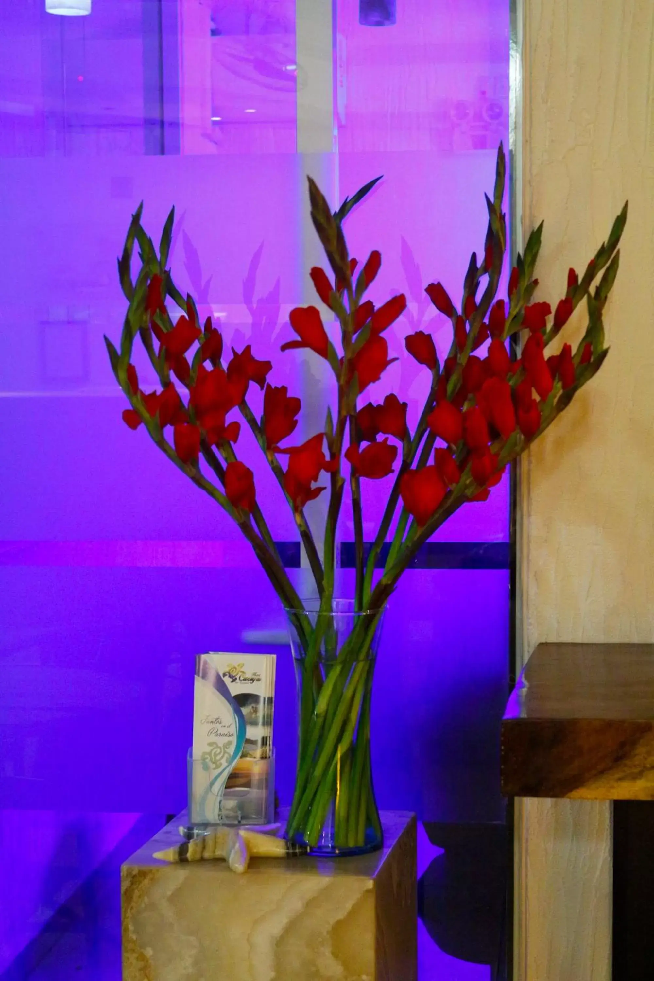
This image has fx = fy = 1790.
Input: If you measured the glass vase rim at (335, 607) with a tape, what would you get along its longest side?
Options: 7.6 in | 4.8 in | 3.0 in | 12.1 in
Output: 4.8 in
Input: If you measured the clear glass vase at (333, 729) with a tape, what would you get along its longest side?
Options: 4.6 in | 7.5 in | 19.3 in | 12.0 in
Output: 12.0 in
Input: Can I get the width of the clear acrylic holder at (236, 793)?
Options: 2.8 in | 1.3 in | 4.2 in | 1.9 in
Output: 4.2 in
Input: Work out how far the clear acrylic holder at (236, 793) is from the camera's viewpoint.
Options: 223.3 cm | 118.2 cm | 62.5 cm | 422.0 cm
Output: 223.3 cm
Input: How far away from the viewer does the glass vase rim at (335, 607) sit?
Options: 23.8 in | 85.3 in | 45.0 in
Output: 85.3 in
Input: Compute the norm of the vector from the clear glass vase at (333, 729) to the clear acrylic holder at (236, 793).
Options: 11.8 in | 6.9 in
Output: 6.9 in
